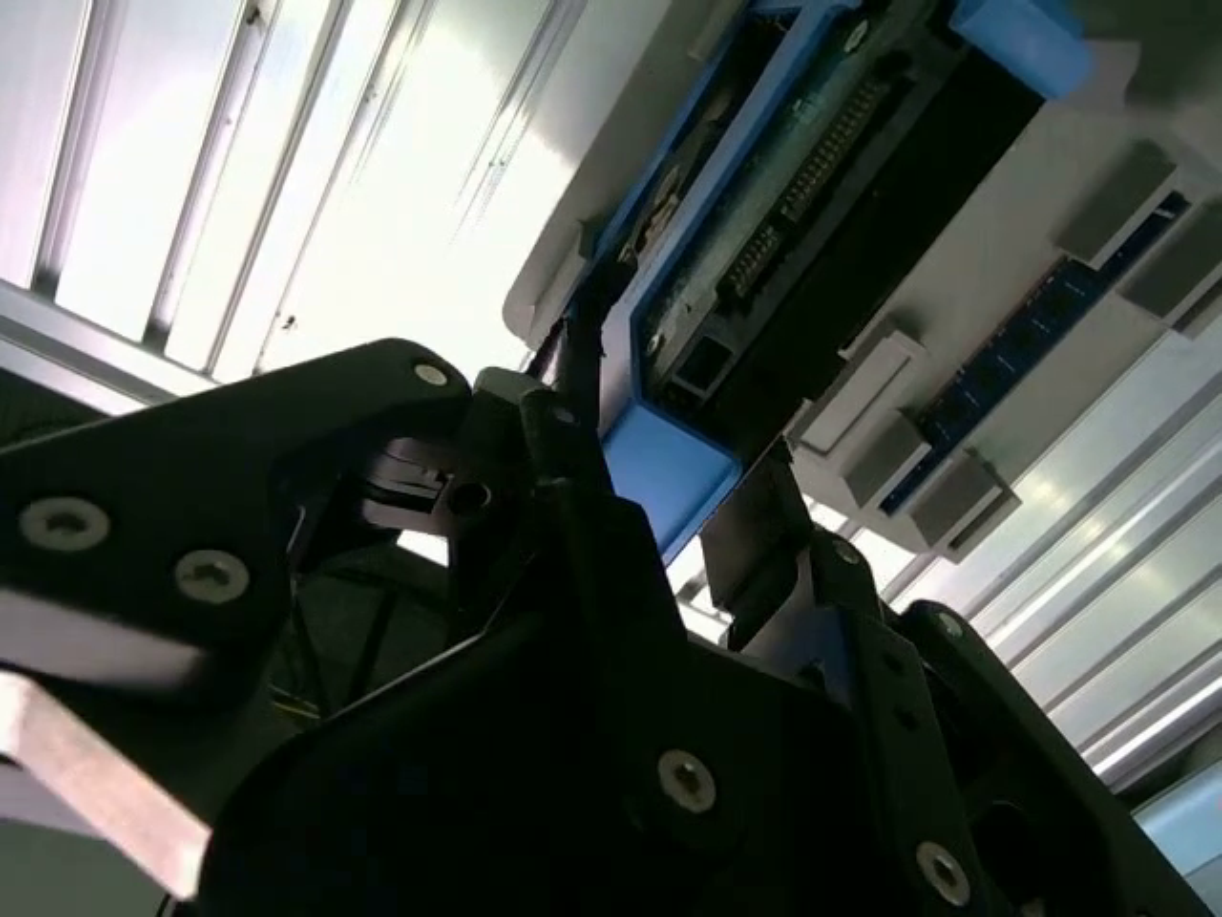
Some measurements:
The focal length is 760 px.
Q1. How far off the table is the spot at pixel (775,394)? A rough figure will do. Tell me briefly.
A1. Measured up from the table, the spot at pixel (775,394) is at 155 millimeters.

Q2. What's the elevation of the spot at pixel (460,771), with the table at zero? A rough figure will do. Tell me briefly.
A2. The spot at pixel (460,771) is 222 millimeters above the table.

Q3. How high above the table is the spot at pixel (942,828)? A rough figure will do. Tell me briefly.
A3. The spot at pixel (942,828) is 220 millimeters above the table.

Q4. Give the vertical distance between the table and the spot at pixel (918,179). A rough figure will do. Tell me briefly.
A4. Measured up from the table, the spot at pixel (918,179) is at 155 millimeters.

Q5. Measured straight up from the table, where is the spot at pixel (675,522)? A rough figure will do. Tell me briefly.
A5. The spot at pixel (675,522) is 160 millimeters above the table.

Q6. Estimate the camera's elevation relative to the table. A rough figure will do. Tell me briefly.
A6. The lens's height over the table is 263 millimeters.

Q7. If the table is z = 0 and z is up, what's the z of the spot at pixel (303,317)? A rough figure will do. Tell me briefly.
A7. Measured up from the table, the spot at pixel (303,317) is at 0 millimeters.

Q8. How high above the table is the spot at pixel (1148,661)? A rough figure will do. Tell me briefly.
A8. Relative to the table, the height of the spot at pixel (1148,661) is 0 millimeters.

